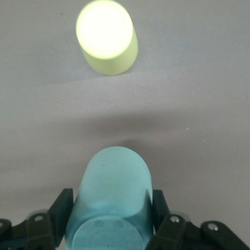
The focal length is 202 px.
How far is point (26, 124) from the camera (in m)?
0.294
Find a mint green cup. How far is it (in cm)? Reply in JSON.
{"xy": [110, 193], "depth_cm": 13.1}
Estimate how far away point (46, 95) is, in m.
0.288
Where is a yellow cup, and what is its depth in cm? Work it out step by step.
Location: (106, 36)
Edge pixels: (81, 48), (133, 26)
Span in the image = sqrt((133 - 81)**2 + (48 - 26)**2) = 56 px
Real span ~ 5.6 cm
Distance = focal length * real span / span in the image = 202 * 5.6 / 56 = 20.2 cm
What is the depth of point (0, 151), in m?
0.301
